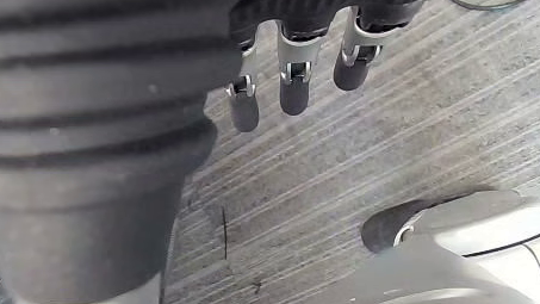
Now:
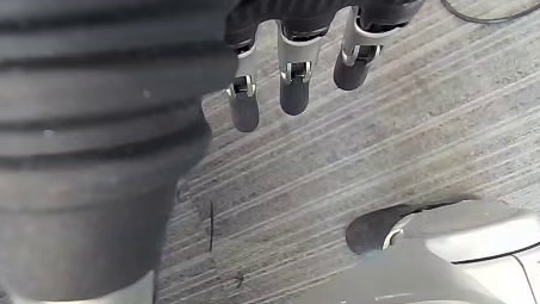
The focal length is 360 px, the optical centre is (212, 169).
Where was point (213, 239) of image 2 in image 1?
[228, 246]
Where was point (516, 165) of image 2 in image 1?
[531, 152]
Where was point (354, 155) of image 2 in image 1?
[364, 153]
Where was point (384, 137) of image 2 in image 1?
[393, 133]
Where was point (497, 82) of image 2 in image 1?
[506, 69]
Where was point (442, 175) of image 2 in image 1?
[456, 168]
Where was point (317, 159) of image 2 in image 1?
[326, 159]
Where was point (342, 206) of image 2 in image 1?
[355, 206]
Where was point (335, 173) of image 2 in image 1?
[346, 172]
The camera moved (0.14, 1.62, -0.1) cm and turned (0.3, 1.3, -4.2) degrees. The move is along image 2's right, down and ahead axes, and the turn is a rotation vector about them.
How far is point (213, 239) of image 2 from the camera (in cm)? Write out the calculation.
In image 1: (228, 246)
Lens distortion: small
Corrected for the turn = (228, 246) rotated by (-0.3, -1.3, 4.2) degrees = (214, 249)
Parallax in y = 249 - 239 = 10 px
Pixels from centre = 249 - 169 = 80 px
Depth = (focal length × move down - pixels from centre × move ahead) / parallax = (360 × 1.62 - 80 × (-0.1)) / 10 = (583.2 - (-8)) / 10 = 591.2 / 10 = 59.1 cm
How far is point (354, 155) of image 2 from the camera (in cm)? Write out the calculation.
In image 1: (364, 153)
Lens distortion: small
Corrected for the turn = (364, 153) rotated by (-0.3, -1.3, 4.2) degrees = (355, 166)
Parallax in y = 166 - 155 = 11 px
Pixels from centre = 166 - 169 = -3 px
Depth = (focal length × move down - pixels from centre × move ahead) / parallax = (360 × 1.62 - (-3) × (-0.1)) / 11 = (583.2 - 0.3) / 11 = 582.9 / 11 = 53.0 cm
